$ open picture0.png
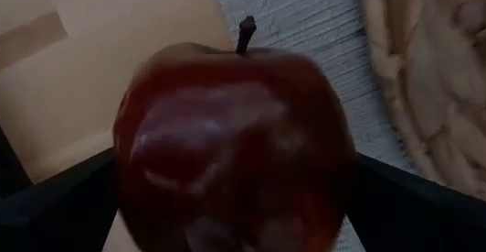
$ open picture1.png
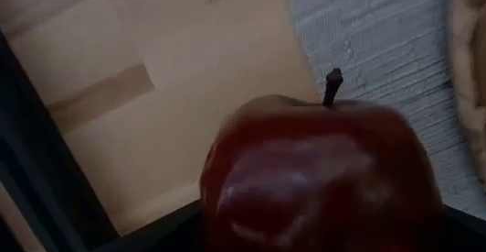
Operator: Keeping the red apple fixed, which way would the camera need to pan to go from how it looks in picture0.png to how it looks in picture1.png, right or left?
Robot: Left.
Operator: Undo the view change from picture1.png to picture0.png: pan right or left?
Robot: Left.
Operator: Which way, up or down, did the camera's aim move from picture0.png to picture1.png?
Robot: Up.
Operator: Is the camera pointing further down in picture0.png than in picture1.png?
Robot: Yes.
